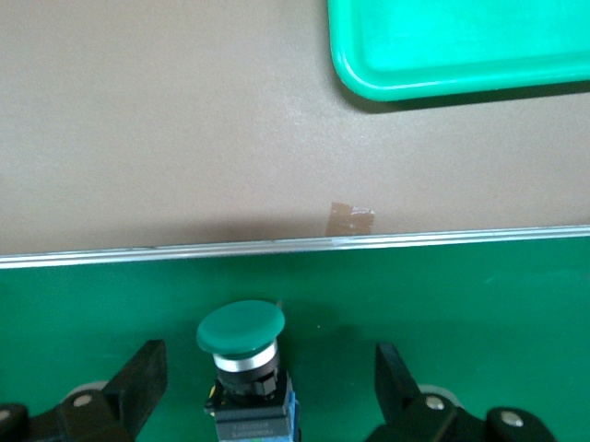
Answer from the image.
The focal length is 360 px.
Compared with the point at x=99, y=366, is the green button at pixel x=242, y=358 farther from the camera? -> No.
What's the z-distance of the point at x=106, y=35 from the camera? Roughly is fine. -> Approx. 23 cm.
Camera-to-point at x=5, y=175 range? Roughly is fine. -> Approx. 24 cm.
